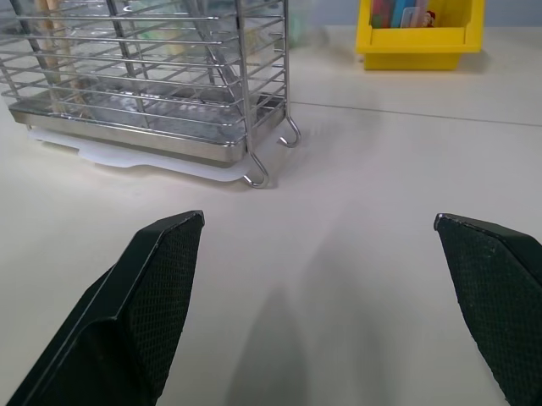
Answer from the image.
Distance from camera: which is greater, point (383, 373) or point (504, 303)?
point (383, 373)
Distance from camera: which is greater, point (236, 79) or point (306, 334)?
point (236, 79)
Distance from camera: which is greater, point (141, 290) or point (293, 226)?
point (293, 226)
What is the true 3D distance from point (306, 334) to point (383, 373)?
2.8cm
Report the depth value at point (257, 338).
11.8cm
